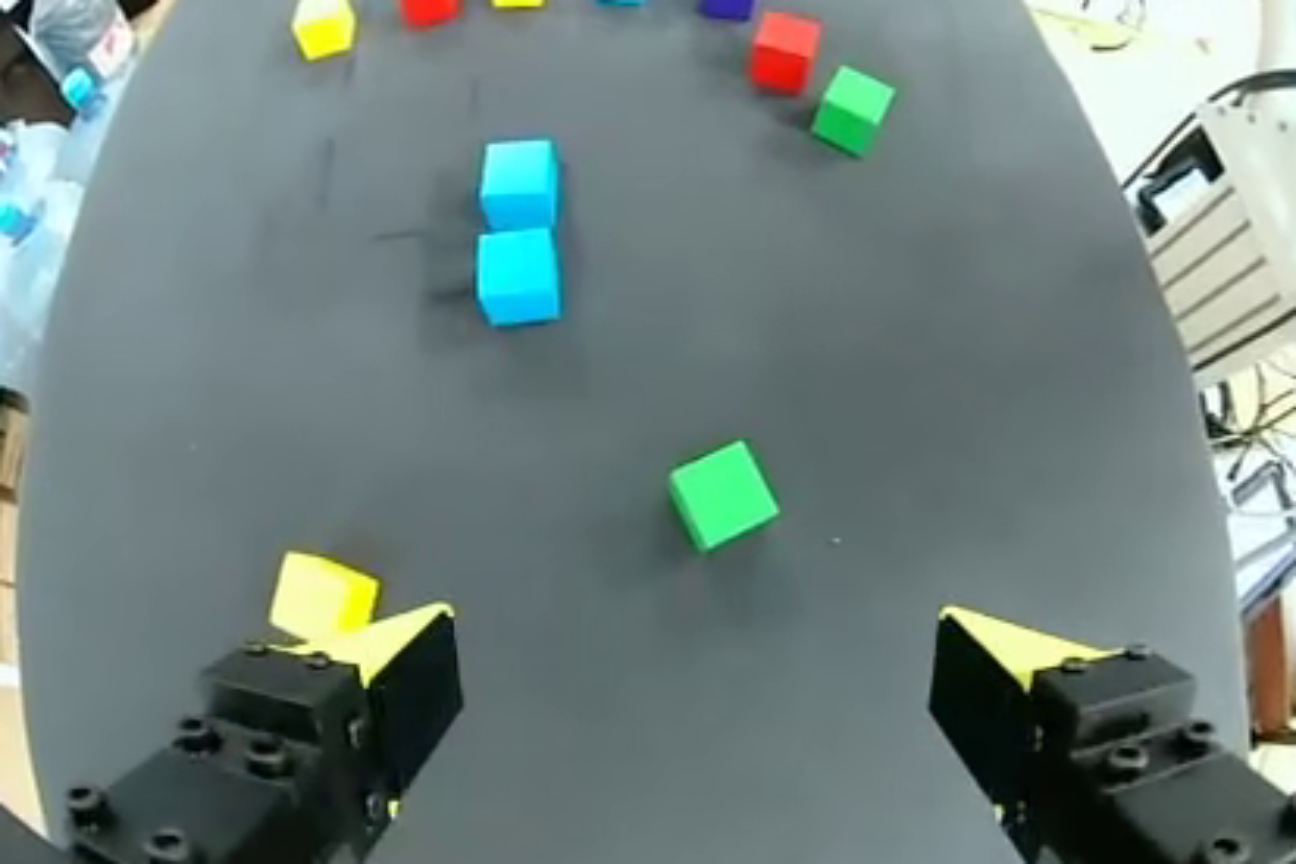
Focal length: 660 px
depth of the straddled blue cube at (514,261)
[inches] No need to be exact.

10 inches

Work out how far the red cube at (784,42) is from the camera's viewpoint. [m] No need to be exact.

0.31 meters

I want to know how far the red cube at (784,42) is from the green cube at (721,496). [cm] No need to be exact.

23 centimeters

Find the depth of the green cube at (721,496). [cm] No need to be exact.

23 centimeters

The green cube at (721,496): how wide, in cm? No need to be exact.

3 centimeters

